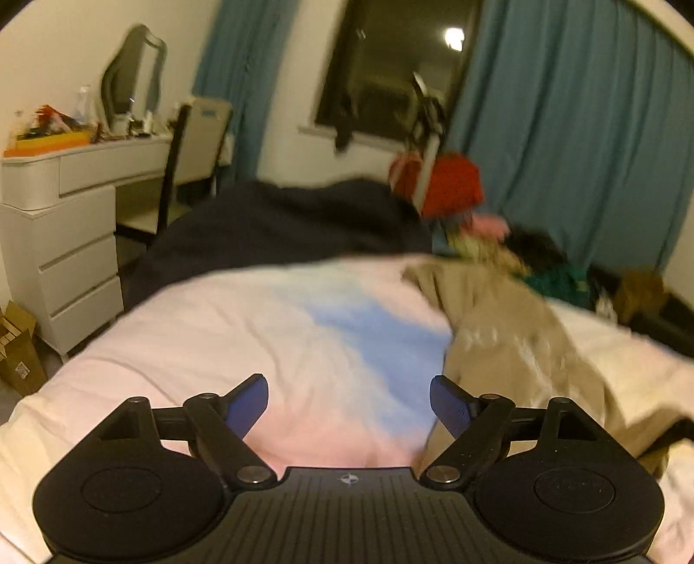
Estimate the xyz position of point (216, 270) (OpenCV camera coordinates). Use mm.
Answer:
(-198, -45, 446)

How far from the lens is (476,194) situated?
1.170 meters

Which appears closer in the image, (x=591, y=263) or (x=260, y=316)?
(x=260, y=316)

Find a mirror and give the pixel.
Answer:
(130, 74)

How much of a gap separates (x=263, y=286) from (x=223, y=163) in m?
1.416

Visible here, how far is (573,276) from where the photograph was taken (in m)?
1.146

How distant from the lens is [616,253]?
1373 mm

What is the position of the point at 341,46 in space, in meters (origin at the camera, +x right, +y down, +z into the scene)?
(-0.051, -1.455, 1.419)

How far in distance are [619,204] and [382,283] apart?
1688 mm

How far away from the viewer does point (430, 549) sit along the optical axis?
0.040 meters

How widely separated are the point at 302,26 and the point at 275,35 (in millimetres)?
163

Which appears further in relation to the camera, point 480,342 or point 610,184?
point 610,184

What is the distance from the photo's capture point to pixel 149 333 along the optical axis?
301 millimetres

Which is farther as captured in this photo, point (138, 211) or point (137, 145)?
point (138, 211)

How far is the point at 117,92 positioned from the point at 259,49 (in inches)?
32.32

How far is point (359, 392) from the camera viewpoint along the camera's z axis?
0.313 m

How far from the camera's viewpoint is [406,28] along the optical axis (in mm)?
1310

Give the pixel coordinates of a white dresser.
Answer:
[65,243]

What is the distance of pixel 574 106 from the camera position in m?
1.114
